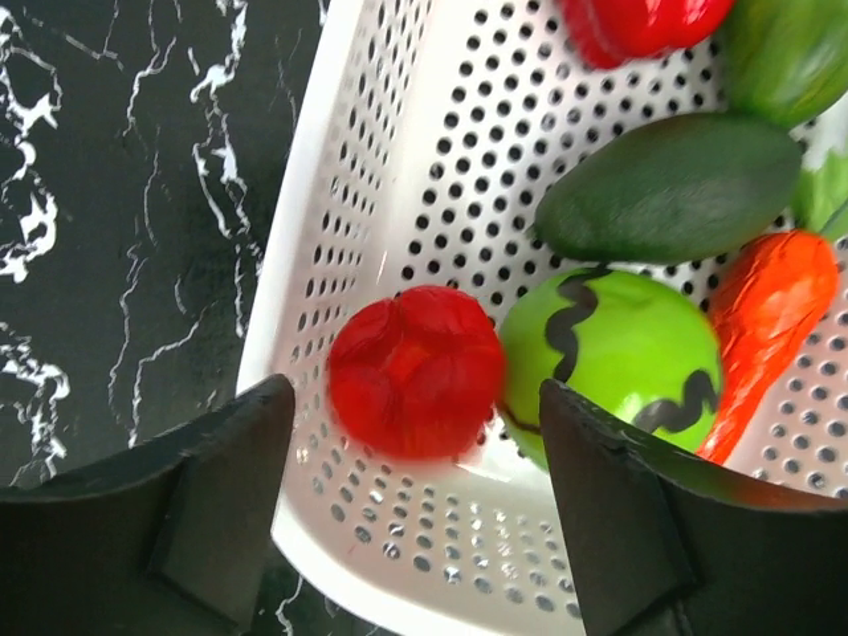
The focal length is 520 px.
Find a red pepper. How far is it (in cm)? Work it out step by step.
Pixel: (614, 32)
Edges: (570, 34), (709, 34)
Span in the image = 709 - 570 = 139 px
Actual span: about 5.3 cm
Distance = focal length * actual span / span in the image = 520 * 5.3 / 139 = 19.8 cm
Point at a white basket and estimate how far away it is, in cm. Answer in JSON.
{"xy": [448, 109], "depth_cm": 23.1}
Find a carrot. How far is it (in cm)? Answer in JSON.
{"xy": [775, 294], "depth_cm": 20.4}
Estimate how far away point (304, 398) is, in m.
0.19
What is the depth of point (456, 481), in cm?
23.3
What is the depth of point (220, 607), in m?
0.09
